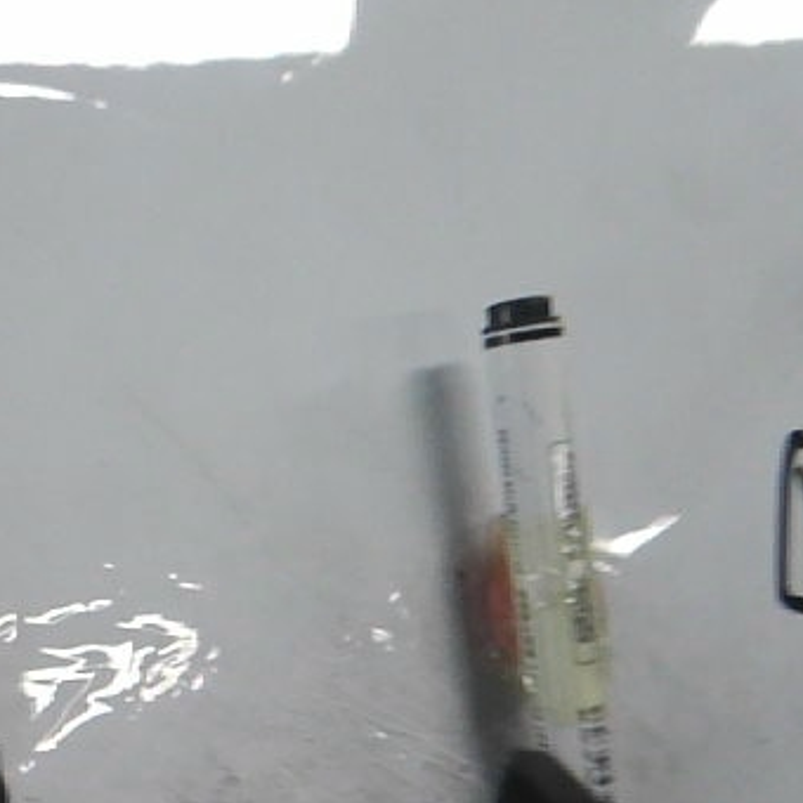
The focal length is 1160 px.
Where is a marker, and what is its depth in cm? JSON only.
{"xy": [556, 655], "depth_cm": 23.5}
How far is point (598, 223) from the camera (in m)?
0.271
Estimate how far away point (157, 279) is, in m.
0.222
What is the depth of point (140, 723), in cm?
21.6
